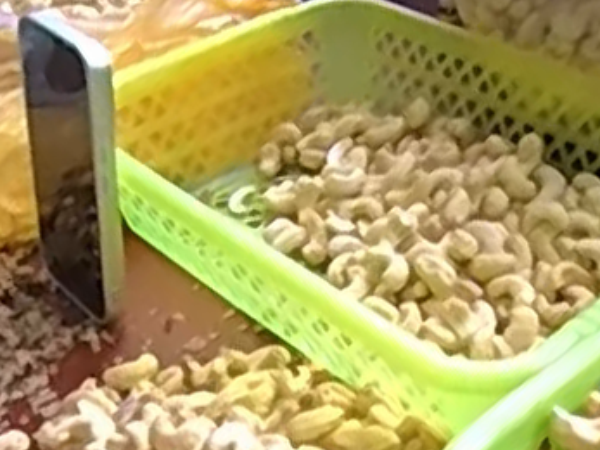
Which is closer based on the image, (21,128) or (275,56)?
(21,128)

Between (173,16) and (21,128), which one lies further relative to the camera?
(173,16)

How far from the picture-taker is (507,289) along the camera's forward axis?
0.56 m

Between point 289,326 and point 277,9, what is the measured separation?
0.808 feet

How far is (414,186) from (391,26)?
0.13 meters

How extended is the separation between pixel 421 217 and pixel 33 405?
217mm

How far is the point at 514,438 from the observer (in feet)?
1.26

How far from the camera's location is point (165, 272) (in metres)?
0.63

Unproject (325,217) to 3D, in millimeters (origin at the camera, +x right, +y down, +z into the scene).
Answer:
(15, -5, 630)

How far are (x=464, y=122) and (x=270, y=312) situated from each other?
0.19 meters

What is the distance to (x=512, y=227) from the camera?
594 mm

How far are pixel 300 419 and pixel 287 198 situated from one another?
20.9 cm

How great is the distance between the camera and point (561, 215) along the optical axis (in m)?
0.58

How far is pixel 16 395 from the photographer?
558 mm

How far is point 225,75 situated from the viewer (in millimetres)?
691

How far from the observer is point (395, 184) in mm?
631

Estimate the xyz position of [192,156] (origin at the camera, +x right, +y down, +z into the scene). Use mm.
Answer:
(-65, -42, 685)

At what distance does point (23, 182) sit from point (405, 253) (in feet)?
0.76

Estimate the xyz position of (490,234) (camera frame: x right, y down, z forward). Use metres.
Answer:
(0.099, 0.005, 0.581)

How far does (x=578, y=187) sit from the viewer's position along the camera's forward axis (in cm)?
59.5
